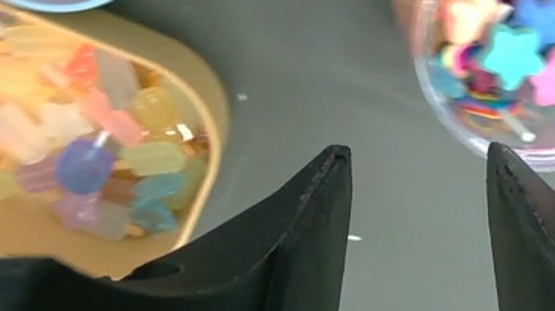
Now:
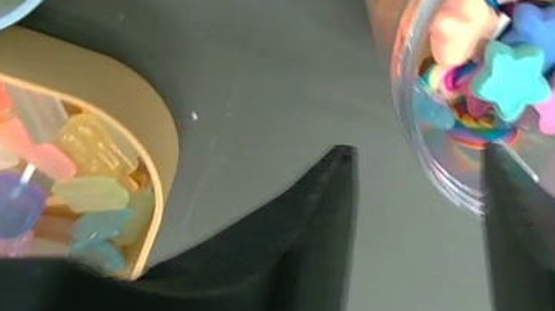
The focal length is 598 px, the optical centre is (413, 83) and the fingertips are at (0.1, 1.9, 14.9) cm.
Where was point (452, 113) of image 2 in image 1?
[462, 86]
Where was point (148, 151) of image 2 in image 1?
[211, 114]
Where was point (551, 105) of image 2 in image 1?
[545, 78]
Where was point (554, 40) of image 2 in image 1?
[547, 24]
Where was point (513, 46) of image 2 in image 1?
[512, 28]
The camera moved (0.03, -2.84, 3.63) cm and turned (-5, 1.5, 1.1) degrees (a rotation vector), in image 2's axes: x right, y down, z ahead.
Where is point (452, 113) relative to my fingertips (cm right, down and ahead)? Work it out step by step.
In image 1: (462, 86)
Lens distortion: small
Corrected for the turn = (462, 86) rotated by (5, -1.5, -1.1) degrees = (446, 33)
Shift in y = 33 - 113 = -80 px
Pixels from centre = 33 - 83 = -50 px
Depth = (focal length * move down - pixels from centre * move ahead) / shift = (598 * (-2.84) - (-50) * 3.63) / (-80) = (-1698.32 - (-181.5)) / (-80) = -1516.82 / (-80) = 19.0 cm
Right of the camera = (x - centre x) * depth / focal length = (452 - 413) * 19.0 / 598 = 1.2 cm
Down from the camera = (y - centre y) * depth / focal length = (113 - 83) * 19.0 / 598 = 1.0 cm
Offset = (right, down, depth) - fingertips = (1.2, 1.0, 19.0) - (0.1, 1.9, 14.9) = (1.1, -0.9, 4.1) cm
Between the fingers? no
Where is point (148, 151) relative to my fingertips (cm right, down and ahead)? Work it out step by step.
In image 1: (211, 114)
Lens distortion: small
Corrected for the turn = (211, 114) rotated by (5, -1.5, -1.1) degrees = (194, 66)
Shift in y = 66 - 151 = -85 px
Pixels from centre = 66 - 83 = -17 px
Depth = (focal length * move down - pixels from centre * move ahead) / shift = (598 * (-2.84) - (-17) * 3.63) / (-85) = (-1698.32 - (-61.71)) / (-85) = -1636.61 / (-85) = 19.3 cm
Right of the camera = (x - centre x) * depth / focal length = (148 - 413) * 19.3 / 598 = -8.6 cm
Down from the camera = (y - centre y) * depth / focal length = (151 - 83) * 19.3 / 598 = 2.2 cm
Offset = (right, down, depth) - fingertips = (-8.6, 2.2, 19.3) - (0.1, 1.9, 14.9) = (-8.7, 0.3, 4.4) cm
Between the fingers? no
